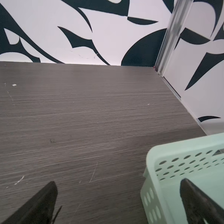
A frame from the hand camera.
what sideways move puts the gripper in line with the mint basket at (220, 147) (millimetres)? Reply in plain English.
I need to move sideways to line up with the mint basket at (220, 147), and the move is 123 mm right.
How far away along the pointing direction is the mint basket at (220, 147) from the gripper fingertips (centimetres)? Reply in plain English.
For the fingertips to be even with the mint basket at (220, 147), the arm must advance 5.5 cm.
